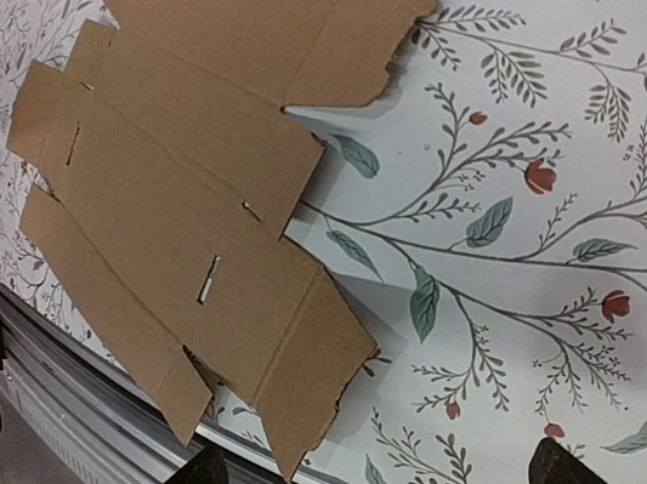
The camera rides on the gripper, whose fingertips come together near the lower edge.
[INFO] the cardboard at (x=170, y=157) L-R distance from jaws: left by 0.113 m
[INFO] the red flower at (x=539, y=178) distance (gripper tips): 0.113 m
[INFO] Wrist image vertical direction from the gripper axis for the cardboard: up
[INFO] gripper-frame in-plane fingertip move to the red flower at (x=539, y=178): right by 0.061 m, then up by 0.052 m
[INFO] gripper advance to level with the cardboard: 0.149 m
